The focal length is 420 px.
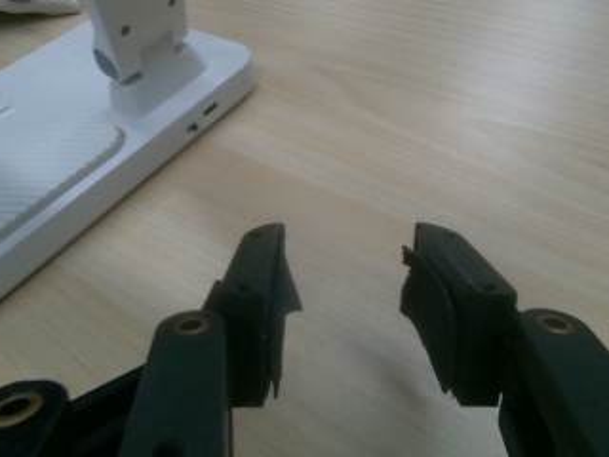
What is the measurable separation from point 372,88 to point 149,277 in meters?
0.135

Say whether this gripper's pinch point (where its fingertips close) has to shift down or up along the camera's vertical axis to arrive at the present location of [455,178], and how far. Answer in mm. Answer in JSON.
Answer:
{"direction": "up", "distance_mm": 27}

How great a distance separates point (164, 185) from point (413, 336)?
118mm

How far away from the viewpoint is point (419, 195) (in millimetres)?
163

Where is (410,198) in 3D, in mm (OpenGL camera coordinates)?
(42, 12, -162)

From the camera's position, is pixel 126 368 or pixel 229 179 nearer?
pixel 126 368

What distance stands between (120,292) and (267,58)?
14.6 cm

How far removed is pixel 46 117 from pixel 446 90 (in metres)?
0.186

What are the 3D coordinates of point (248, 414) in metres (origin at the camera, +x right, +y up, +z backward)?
(-0.017, -0.055, -0.123)

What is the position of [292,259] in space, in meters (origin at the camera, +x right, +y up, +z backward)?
(-0.004, -0.011, -0.151)

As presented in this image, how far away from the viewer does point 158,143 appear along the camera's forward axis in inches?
6.76

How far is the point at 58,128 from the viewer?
178 mm

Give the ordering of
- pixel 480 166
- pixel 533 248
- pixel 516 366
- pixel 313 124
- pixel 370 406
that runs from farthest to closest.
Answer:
pixel 313 124
pixel 480 166
pixel 533 248
pixel 370 406
pixel 516 366

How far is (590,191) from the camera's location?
0.514 ft

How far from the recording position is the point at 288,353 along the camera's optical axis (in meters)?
0.132

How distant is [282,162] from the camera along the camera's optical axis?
0.589 ft

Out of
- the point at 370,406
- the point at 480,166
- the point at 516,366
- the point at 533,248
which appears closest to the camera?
the point at 516,366

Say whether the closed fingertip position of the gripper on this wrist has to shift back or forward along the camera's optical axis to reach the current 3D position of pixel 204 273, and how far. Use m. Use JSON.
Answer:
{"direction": "forward", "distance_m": 0.039}

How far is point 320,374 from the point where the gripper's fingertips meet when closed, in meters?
0.042

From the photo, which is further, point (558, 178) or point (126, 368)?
point (558, 178)

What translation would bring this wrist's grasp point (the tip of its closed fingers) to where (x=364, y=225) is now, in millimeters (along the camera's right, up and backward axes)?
(12, 8, -45)

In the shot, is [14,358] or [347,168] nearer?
[14,358]

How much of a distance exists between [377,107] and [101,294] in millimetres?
142

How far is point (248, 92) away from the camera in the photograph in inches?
8.08

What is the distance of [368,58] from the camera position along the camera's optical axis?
0.714 ft

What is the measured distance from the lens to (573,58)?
0.203 m
